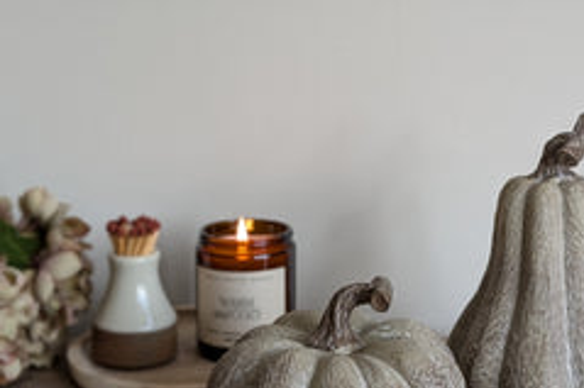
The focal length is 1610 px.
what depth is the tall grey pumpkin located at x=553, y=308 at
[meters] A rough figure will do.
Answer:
1.07 meters
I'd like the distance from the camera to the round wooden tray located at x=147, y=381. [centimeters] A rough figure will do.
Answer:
112 centimeters
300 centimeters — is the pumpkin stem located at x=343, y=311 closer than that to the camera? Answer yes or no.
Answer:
yes
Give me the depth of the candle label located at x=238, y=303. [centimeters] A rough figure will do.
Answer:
114 centimeters
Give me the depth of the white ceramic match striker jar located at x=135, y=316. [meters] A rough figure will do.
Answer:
1.15 meters
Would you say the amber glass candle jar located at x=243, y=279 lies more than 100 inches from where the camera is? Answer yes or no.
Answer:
no
